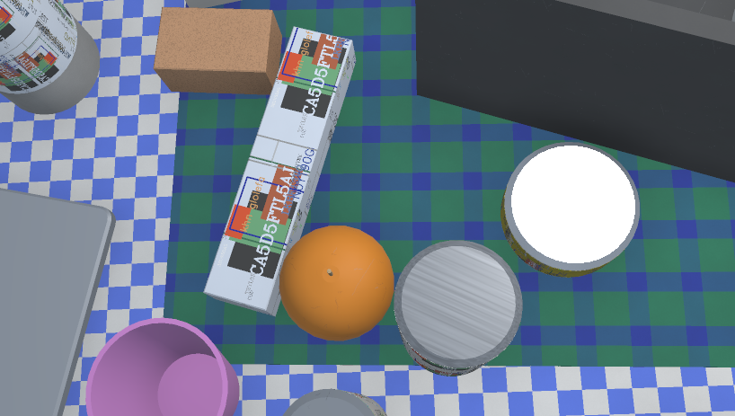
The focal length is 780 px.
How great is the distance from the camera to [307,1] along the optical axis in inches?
22.92

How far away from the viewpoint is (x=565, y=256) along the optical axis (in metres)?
0.487

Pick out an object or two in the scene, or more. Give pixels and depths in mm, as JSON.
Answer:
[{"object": "can", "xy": [570, 209], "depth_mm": 494}, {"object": "box", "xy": [282, 171], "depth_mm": 514}]

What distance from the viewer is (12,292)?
531mm

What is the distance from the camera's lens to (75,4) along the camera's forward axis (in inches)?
23.47

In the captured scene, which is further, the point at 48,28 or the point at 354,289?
the point at 48,28

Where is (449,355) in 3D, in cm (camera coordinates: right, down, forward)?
(4.1, 7.4, 39.2)

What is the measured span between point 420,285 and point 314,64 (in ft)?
0.655

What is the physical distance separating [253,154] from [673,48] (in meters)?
0.265

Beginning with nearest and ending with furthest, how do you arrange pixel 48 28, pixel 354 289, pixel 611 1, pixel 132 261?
pixel 611 1 < pixel 354 289 < pixel 48 28 < pixel 132 261

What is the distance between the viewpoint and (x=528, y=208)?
1.628 ft

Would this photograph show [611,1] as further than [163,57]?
No

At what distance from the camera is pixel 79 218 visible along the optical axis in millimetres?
541

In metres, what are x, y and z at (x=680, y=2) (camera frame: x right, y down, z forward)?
(0.224, -0.147, 0.559)

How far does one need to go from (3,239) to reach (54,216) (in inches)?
1.51

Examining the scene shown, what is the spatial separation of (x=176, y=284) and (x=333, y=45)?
196mm

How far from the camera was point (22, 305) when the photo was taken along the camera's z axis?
528 mm

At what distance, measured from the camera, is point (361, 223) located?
1.763 ft
